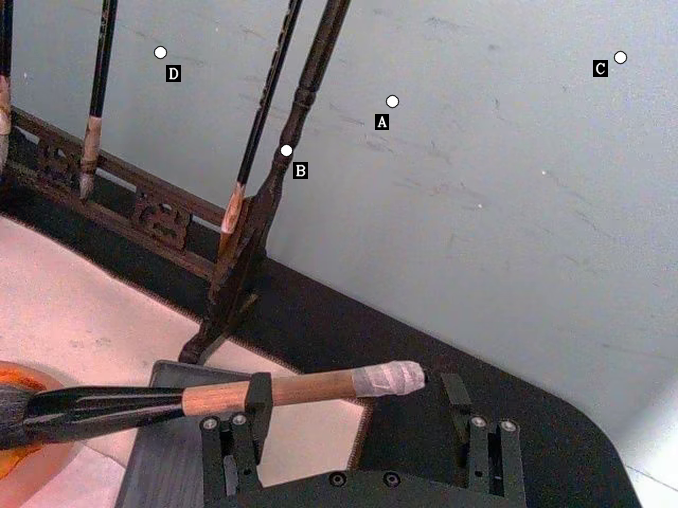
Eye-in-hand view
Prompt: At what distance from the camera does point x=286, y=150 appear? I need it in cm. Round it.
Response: I'd estimate 27 cm.

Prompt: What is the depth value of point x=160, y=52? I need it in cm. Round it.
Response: It's roughly 45 cm from the lens.

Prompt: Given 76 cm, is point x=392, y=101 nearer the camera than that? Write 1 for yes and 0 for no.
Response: 1

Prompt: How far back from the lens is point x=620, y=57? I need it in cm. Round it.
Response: Around 34 cm.

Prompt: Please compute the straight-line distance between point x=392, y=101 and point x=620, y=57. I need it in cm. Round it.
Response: About 19 cm apart.

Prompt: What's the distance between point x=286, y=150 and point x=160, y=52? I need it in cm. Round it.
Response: Roughly 28 cm.

